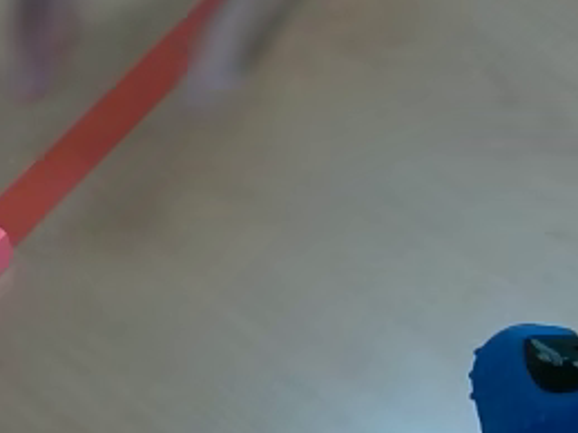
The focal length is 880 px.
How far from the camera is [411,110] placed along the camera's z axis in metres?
0.392

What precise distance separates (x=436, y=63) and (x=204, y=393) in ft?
0.615

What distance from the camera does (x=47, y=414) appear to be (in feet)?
0.987

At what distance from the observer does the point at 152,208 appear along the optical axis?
1.150 ft

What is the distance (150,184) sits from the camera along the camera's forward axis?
0.356 m

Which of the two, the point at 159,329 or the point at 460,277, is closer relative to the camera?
the point at 159,329

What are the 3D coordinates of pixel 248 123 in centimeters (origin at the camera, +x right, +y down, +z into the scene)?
(-1.8, -3.8, 37.8)

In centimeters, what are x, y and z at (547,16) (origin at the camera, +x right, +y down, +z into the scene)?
(11.8, -9.0, 42.9)

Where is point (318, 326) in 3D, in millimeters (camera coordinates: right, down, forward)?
(11, 42, 332)

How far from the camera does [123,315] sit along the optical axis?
12.79 inches

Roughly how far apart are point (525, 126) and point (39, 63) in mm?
213

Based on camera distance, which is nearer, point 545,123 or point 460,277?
point 460,277

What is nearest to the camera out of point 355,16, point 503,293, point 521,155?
point 503,293

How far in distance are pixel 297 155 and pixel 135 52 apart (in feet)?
0.286

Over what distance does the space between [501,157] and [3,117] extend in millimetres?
210

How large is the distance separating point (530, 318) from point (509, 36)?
141mm

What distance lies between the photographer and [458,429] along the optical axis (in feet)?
1.040

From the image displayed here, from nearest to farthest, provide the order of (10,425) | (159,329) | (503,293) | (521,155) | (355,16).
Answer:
(10,425) → (159,329) → (503,293) → (521,155) → (355,16)

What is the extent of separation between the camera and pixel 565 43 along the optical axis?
16.61 inches

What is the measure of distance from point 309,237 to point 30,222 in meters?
0.111

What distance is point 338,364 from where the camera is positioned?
325 mm

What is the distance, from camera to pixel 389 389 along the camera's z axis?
0.322 m

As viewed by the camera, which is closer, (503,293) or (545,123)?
(503,293)
